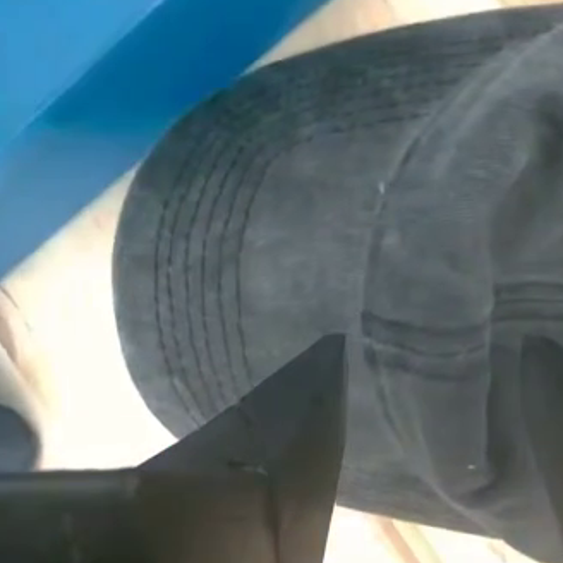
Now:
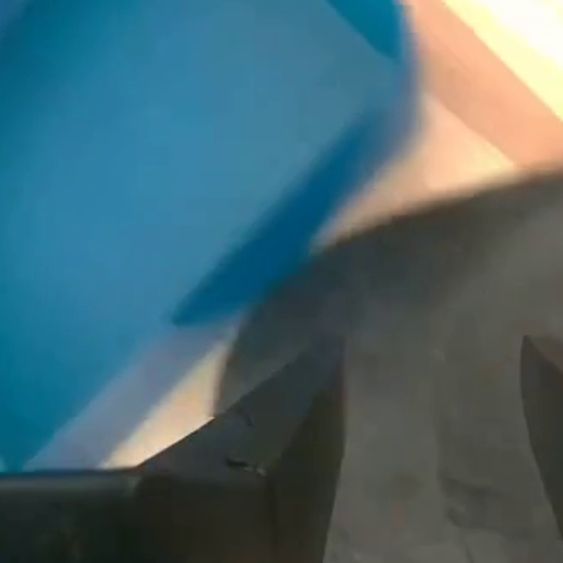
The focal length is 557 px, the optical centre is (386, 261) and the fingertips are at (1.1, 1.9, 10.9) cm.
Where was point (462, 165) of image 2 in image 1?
out of view
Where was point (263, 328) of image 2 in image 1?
[183, 146]
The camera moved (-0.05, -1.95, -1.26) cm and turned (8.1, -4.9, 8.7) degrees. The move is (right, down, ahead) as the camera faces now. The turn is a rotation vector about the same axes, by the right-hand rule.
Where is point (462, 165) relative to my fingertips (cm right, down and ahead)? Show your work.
Match in image 1: out of view, so can't triangulate
Estimated depth ≈ 19.0 cm
Right of the camera = (x - centre x) * depth / focal length = (462 - 386) * 19.0 / 557 = 2.6 cm
Down from the camera = (y - centre y) * depth / focal length = (165 - 261) * 19.0 / 557 = -3.3 cm
From the fingertips = (right, down, depth) - fingertips = (2.6, -3.3, 19.0) - (1.1, 1.9, 10.9) = (1.5, -5.2, 8.1) cm
Between the fingers? no
